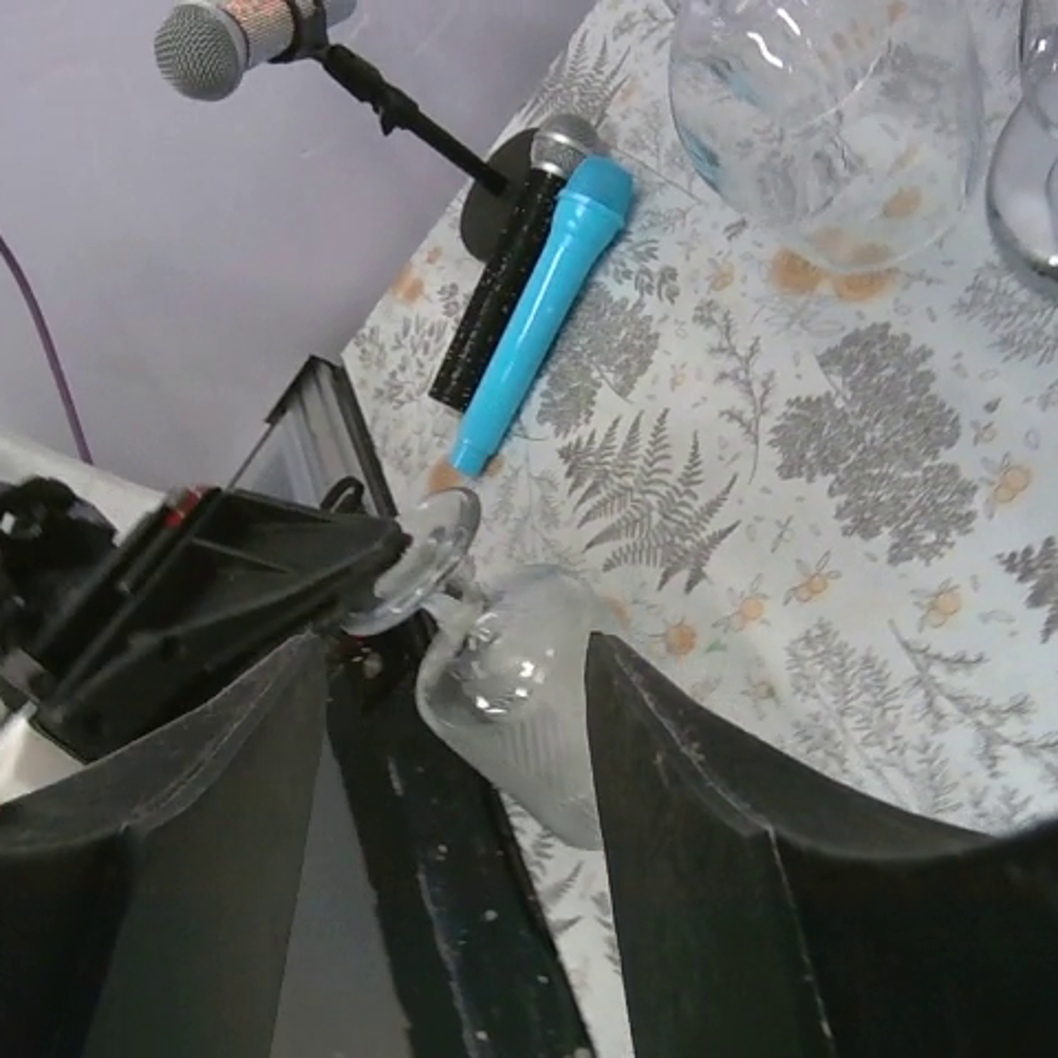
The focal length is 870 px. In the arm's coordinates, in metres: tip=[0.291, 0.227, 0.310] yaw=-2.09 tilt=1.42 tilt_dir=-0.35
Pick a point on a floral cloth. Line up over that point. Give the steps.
Floral cloth: pixel (867, 501)
Where the gripper would land: (1029, 830)
Offset right in the image ≈ -0.028 m
Offset up in the image ≈ 0.154 m
Image right, in the arm's axes = (cos(yaw), sin(yaw)) = (cos(-2.09), sin(-2.09)) = (-0.496, -0.868)
Image up, in the arm's axes = (-sin(yaw), cos(yaw)) = (0.868, -0.496)
Move = offset right · image right + offset up · image up = -0.028 · (-0.496, -0.868) + 0.154 · (0.868, -0.496) = (0.148, -0.052) m
Target = tip + move = (0.291, 0.227) + (0.148, -0.052) = (0.439, 0.175) m
Distance to move = √(0.148² + (-0.052)²) = 0.157 m
Lined up already (within 0.02 m)? 0.157 ≥ 0.02, so no
